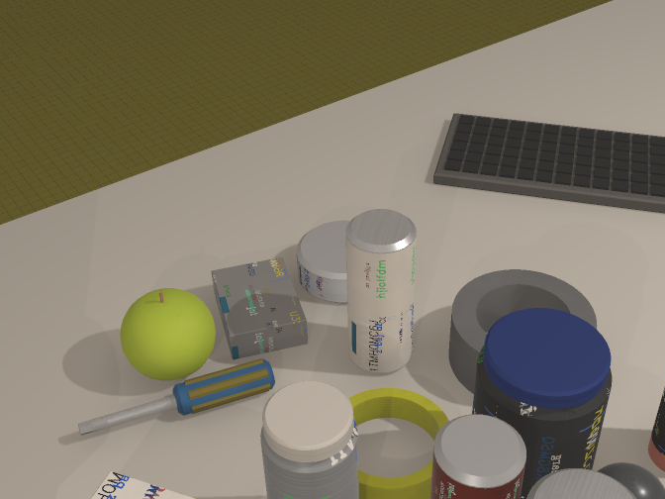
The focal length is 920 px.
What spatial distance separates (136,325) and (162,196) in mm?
269

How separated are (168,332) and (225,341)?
0.283 ft

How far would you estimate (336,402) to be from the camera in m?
0.570

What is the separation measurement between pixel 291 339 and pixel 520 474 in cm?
29.9

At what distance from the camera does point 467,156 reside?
0.975 meters

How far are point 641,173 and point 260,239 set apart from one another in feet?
1.300

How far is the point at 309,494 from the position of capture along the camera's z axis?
566 millimetres

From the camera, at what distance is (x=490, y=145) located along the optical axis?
39.18 inches

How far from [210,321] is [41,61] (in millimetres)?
2007

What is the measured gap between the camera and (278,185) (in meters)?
0.972

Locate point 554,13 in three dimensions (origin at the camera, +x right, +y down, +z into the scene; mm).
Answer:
(655, -696, 2704)

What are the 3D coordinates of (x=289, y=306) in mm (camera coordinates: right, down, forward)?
(-36, 48, 780)

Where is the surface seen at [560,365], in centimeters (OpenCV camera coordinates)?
(14.2, 7.2, 57.0)

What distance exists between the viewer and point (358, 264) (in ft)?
2.253

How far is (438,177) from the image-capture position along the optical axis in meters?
0.958

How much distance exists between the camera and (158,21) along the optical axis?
2.722 meters

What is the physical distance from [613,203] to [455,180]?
0.160 m

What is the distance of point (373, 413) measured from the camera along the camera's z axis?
713 millimetres
